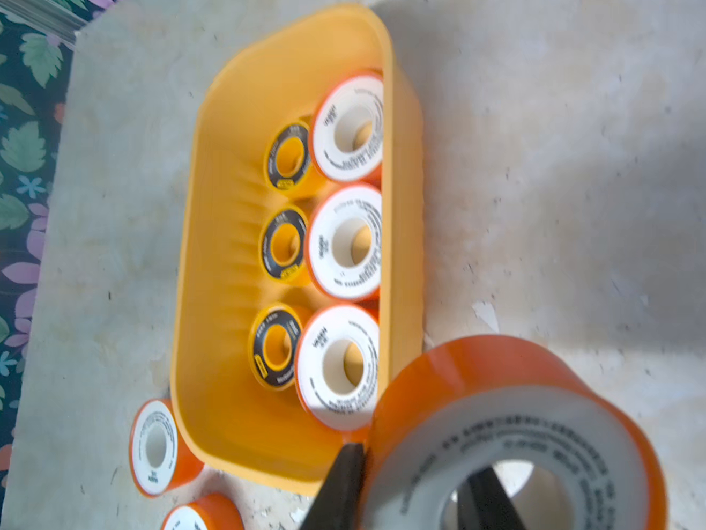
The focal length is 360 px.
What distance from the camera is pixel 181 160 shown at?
405 millimetres

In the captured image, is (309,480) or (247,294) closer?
(309,480)

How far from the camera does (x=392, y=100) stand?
176mm

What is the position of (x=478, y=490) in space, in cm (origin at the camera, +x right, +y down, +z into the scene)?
(2.6, 4.3, 7.2)

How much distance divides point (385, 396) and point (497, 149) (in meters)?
0.170

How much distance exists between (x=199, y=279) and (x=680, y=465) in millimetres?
284

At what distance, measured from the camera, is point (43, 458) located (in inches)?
19.57

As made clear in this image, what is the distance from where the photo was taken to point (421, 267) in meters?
0.212

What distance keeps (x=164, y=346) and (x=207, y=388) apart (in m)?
0.146

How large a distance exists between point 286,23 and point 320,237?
0.220m

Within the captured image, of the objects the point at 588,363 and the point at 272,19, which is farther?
the point at 272,19

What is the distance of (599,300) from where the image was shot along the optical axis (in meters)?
0.168

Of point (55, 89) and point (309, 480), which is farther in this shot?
point (55, 89)

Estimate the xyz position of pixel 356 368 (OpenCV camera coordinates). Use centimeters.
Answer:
(0.4, 5.9, 22.5)

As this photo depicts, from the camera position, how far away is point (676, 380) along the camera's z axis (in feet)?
0.482

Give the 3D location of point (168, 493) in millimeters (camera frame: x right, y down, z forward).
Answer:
(-161, 190, 348)

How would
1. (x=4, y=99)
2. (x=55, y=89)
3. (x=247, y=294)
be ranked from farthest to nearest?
(x=55, y=89) > (x=4, y=99) > (x=247, y=294)

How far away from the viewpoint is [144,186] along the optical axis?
0.444 m

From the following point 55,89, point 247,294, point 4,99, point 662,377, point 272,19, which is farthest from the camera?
point 55,89

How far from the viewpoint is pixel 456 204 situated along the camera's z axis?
0.217 metres

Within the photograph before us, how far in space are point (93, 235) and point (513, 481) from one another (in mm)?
536

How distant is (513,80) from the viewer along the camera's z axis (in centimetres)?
20.6

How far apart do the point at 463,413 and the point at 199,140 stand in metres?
0.263
